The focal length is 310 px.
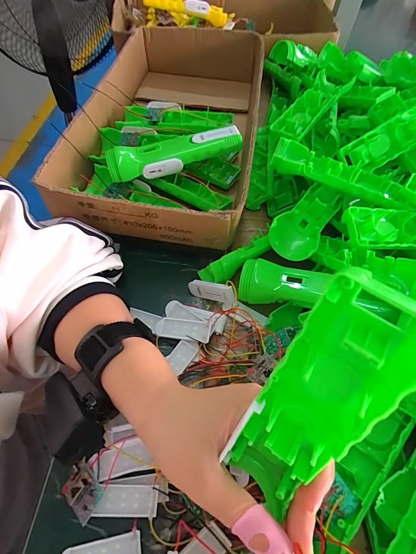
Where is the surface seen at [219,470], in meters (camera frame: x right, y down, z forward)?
(0.006, 0.101, 0.161)

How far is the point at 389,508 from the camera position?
222 millimetres

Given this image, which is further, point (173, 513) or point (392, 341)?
point (173, 513)

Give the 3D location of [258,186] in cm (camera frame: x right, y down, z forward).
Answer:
(6.7, -12.1, 40.6)

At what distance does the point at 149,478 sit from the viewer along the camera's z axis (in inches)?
9.79

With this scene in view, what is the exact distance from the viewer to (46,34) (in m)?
0.663

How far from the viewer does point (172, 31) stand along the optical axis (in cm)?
52.6

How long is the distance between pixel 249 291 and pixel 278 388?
0.163 meters

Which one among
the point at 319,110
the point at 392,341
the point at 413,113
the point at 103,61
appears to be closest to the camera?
the point at 392,341

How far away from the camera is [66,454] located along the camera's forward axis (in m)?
0.213

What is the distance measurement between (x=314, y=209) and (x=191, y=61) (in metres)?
0.416

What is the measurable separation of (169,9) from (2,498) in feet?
2.615

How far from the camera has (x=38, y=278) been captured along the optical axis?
0.256 meters

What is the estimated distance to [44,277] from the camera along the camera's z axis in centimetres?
25.9

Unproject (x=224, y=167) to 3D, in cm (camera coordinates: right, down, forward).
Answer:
(2.3, -15.4, 42.9)

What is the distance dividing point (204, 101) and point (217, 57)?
0.088 meters

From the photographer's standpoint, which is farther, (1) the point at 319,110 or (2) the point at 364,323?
(1) the point at 319,110

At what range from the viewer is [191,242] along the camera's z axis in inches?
13.54

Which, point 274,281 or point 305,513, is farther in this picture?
point 274,281

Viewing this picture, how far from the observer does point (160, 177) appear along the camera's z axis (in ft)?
1.248

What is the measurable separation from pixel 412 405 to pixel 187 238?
0.819ft

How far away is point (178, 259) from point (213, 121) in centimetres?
20.2

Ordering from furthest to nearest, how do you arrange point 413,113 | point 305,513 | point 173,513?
1. point 413,113
2. point 173,513
3. point 305,513
